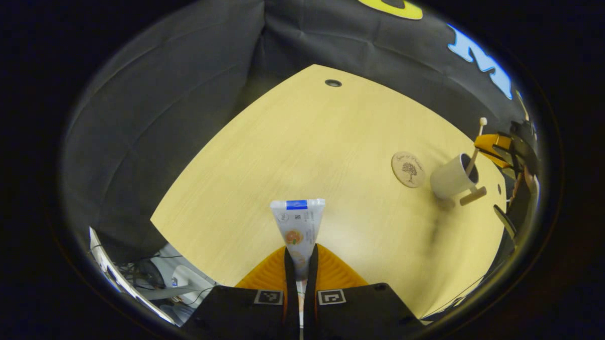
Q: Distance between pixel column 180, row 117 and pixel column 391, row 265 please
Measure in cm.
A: 95.4 cm
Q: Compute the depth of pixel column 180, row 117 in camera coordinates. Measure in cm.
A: 56.0 cm
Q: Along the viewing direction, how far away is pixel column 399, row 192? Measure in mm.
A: 300 mm
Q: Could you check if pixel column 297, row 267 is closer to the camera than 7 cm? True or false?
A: False
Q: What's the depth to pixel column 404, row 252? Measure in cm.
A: 23.1 cm
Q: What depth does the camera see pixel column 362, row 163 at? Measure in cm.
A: 33.4 cm
